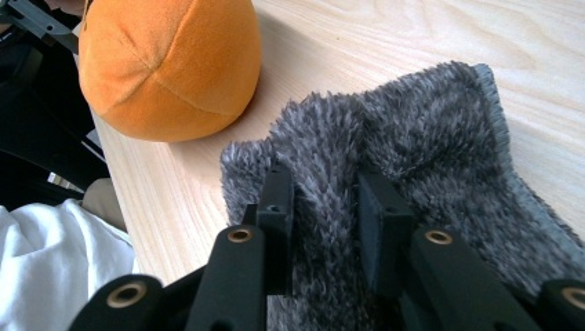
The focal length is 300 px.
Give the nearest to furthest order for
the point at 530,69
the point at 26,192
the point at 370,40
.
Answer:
the point at 530,69 → the point at 370,40 → the point at 26,192

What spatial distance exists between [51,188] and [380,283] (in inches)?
59.00

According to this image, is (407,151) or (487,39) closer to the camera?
(407,151)

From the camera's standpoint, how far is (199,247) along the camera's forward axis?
183 mm

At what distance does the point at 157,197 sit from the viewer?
219 millimetres

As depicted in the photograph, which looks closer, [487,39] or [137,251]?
[487,39]

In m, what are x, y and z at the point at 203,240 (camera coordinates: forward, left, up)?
(0.183, 0.054, -0.046)

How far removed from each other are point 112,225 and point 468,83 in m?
0.37

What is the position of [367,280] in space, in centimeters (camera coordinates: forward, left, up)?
(7.8, -2.0, -3.0)

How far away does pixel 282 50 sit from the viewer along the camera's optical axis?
9.30 inches

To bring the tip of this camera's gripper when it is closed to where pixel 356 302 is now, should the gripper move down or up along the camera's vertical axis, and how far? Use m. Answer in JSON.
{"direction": "down", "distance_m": 0.031}

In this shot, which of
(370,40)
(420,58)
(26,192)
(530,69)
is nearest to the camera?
(530,69)

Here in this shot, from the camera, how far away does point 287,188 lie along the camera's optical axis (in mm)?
80

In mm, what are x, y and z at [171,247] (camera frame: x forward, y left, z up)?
(192, 77, -53)

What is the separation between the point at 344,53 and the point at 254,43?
62mm

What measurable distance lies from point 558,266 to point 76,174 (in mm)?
608

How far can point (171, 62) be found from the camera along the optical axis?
15.2 cm

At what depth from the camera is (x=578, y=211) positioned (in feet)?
0.38

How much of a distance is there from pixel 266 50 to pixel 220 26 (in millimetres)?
88

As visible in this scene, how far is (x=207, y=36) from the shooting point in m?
0.16

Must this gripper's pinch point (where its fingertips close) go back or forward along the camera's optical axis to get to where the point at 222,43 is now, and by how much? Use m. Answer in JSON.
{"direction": "forward", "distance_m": 0.051}

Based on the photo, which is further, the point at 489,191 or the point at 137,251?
the point at 137,251

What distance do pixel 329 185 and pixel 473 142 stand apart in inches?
1.90

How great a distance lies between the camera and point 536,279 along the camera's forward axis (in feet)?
0.27

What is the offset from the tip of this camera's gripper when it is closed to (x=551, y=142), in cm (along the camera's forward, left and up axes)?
(1.6, -10.3, 1.6)

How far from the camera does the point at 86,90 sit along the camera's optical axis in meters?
0.16

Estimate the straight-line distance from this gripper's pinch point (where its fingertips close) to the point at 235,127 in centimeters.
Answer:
12.2
